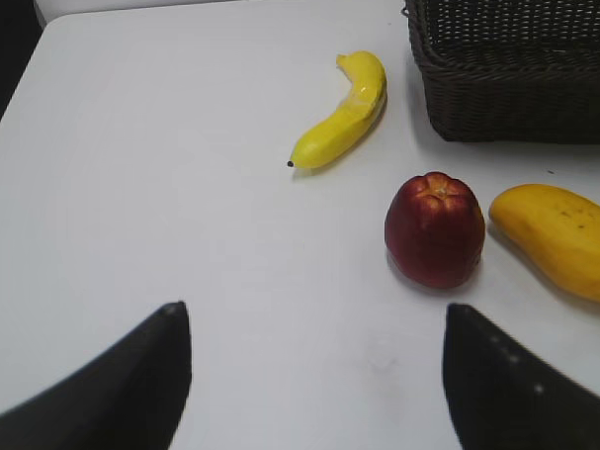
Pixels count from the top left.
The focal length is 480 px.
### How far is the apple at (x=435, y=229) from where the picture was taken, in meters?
0.32 meters

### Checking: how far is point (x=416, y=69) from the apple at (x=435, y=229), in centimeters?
26 centimeters

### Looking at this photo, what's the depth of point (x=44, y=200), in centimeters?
44 centimeters

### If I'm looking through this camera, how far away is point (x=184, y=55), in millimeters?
560 millimeters

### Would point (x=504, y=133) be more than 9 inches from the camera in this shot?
yes

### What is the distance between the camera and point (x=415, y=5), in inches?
17 inches

